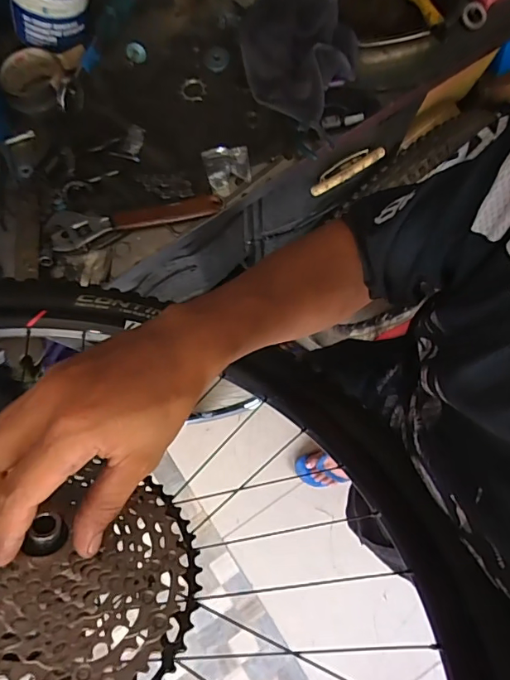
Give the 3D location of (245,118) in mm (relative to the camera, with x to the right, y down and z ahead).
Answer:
(-14, -316, 656)

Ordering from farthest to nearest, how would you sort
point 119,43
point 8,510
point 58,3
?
1. point 119,43
2. point 58,3
3. point 8,510

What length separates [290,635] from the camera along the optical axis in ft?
4.163

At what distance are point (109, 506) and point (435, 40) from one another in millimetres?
750

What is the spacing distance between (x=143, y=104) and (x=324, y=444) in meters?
0.536

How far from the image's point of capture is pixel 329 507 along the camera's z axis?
4.491ft

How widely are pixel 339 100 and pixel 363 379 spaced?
1.296 ft

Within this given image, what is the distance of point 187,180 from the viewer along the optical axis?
631 mm

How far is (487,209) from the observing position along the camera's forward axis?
289 millimetres

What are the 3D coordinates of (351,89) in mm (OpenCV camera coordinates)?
(138, -359, 661)

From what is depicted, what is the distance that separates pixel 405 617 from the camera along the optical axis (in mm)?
1280

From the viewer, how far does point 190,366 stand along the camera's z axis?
0.282 metres

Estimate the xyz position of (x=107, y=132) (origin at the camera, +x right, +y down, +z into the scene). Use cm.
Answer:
(-21.3, -30.0, 66.6)

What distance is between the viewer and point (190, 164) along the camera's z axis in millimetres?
637

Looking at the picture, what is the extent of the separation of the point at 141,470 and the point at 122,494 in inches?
0.73

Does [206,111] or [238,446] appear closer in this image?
[206,111]

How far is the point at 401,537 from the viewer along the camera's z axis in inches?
16.54

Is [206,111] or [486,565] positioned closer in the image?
[486,565]

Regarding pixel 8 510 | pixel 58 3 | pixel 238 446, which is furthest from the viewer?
pixel 238 446

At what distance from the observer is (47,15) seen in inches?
23.53

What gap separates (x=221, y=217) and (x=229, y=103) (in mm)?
175

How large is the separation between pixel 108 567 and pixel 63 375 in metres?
0.128

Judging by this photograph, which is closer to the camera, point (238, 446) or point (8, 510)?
point (8, 510)
